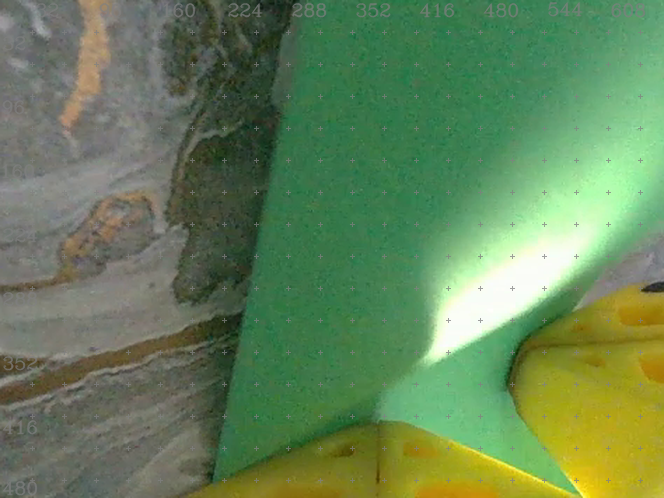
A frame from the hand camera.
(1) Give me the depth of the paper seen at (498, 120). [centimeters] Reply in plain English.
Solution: Roughly 8.5 cm.
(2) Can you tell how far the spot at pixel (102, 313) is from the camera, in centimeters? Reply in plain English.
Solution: Close to 5.6 cm.
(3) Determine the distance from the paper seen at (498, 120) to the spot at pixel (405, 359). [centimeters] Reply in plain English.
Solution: Estimated: 4.1 cm.
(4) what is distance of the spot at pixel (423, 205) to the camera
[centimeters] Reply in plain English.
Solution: Maybe 8.0 cm.
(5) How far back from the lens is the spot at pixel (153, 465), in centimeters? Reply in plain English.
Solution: Close to 6.5 cm.
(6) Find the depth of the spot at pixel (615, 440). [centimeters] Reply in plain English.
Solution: Its depth is about 9.8 cm.
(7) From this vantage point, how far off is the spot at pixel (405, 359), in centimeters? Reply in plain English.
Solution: 9.0 cm, roughly.
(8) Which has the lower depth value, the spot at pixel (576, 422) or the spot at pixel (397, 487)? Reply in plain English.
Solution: The spot at pixel (397, 487) is nearer.
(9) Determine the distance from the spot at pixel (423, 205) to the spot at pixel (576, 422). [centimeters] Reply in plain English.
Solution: They're about 5.8 cm apart.
